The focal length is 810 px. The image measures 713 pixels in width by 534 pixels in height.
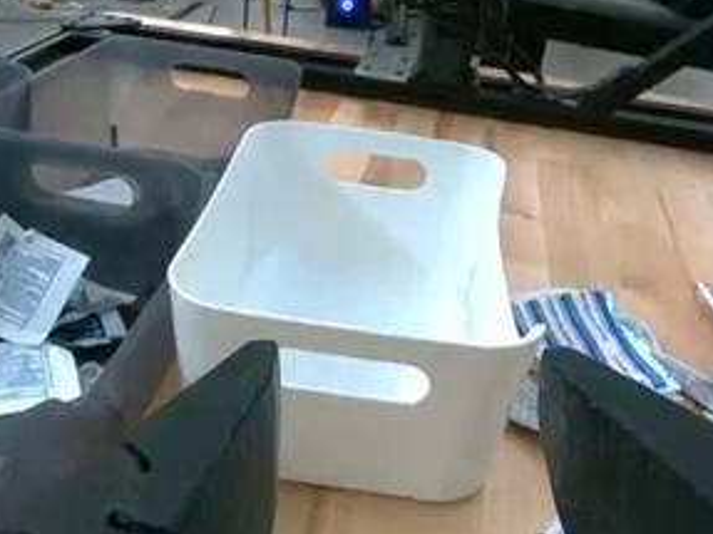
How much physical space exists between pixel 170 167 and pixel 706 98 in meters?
0.599

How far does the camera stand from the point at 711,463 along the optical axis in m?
0.073

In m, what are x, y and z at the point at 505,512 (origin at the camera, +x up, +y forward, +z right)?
(-0.097, 0.321, 0.059)

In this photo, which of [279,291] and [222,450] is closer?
[222,450]

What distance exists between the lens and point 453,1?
2.341 feet

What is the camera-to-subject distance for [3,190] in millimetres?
427

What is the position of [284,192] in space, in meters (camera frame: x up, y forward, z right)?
(0.042, 0.452, -0.041)

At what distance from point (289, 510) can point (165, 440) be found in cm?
25.0

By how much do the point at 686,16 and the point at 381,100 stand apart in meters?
0.466

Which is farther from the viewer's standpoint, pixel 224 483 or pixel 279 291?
pixel 279 291

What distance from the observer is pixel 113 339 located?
36.2cm

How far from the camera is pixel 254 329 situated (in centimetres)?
28.9

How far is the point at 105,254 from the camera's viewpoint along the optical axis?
0.433 metres

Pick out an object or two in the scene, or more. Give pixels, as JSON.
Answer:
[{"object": "dish", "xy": [339, 319]}]

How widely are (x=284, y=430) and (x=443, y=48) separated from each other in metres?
0.543

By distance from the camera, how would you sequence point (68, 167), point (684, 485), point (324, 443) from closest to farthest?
point (684, 485) < point (324, 443) < point (68, 167)

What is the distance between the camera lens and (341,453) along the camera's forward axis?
31.5 cm

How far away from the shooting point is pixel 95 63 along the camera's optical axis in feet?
1.808
